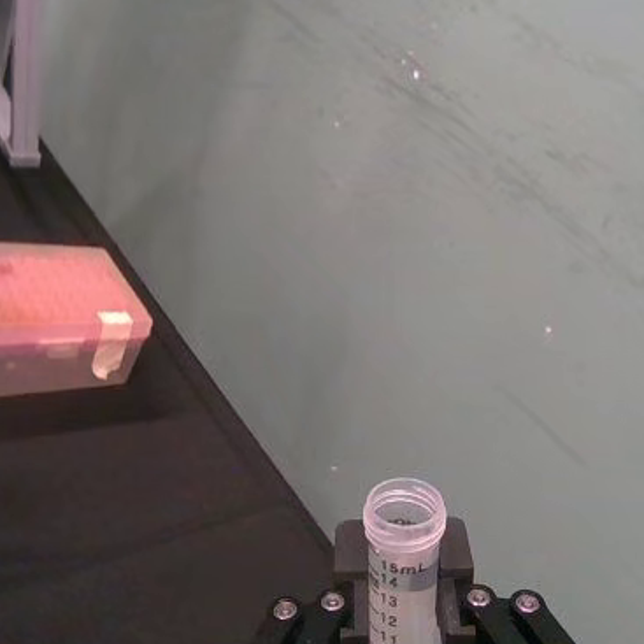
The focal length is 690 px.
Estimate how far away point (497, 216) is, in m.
0.74
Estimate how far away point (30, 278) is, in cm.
41.5
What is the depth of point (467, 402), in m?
0.78
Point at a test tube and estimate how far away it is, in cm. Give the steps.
Position in the image: (404, 509)
Endpoints: (369, 579), (436, 579)
Size in pixels = 436 - 369 = 67 px
True size ≈ 1.4 cm
Depth = focal length · true size / size in pixels = 690 · 1.4 / 67 = 14.4 cm
